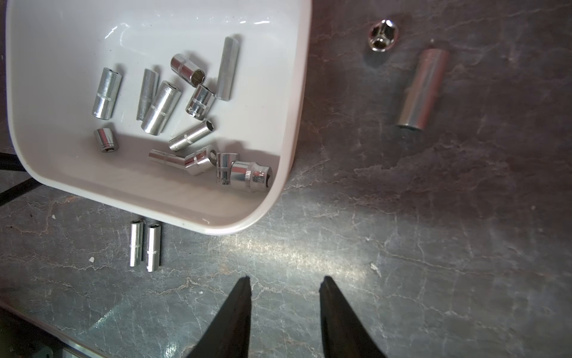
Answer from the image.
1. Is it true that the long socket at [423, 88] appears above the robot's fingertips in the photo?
Yes.
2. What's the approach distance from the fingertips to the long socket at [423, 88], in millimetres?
Estimated 78 mm.
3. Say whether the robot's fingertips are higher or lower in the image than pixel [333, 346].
In the image, the robot's fingertips appear higher than pixel [333, 346].
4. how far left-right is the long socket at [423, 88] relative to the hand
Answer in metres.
0.090 m to the right, more or less.
